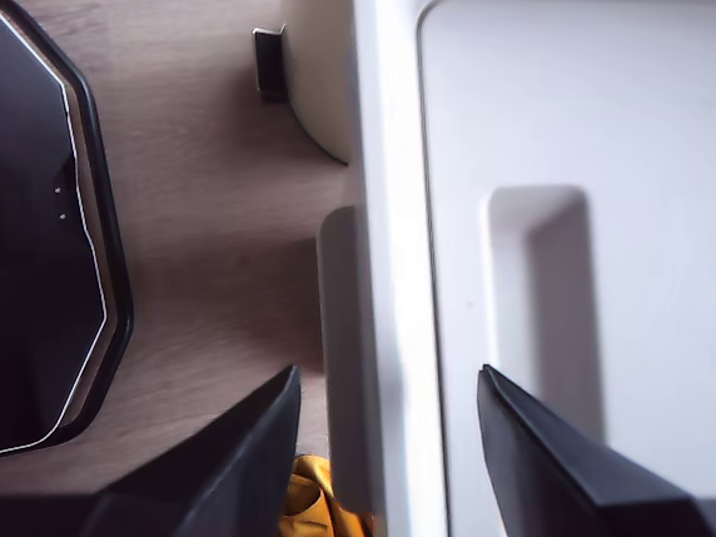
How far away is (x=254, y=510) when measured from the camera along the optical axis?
9.9cm

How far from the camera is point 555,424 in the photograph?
3.91 inches

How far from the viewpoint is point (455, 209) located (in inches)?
6.13

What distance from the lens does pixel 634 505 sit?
0.229ft

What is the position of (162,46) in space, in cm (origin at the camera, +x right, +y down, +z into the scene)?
(-26.1, -29.6, 77.0)

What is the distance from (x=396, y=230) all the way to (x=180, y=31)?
2.474 ft

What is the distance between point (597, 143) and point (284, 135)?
66.9 centimetres

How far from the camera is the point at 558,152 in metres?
0.164

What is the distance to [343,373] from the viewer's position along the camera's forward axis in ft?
0.530

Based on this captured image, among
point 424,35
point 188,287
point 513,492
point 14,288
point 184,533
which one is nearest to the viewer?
point 184,533

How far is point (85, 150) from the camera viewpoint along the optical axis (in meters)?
0.717

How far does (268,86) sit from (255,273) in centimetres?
25.2

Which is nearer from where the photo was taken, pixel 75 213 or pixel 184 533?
pixel 184 533

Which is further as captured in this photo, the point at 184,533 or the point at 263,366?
the point at 263,366

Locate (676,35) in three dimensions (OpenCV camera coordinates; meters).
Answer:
(0.097, -0.071, 0.170)

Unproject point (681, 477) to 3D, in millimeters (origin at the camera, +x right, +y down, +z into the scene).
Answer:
(96, 62, 168)

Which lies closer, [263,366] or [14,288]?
[14,288]

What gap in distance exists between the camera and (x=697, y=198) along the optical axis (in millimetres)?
171

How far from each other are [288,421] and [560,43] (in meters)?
0.130

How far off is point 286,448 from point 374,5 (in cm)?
10.2

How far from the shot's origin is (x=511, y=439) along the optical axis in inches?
4.14

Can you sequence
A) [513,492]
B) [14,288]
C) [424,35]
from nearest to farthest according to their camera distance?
[513,492]
[424,35]
[14,288]

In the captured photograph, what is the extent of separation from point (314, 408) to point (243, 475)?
733 millimetres
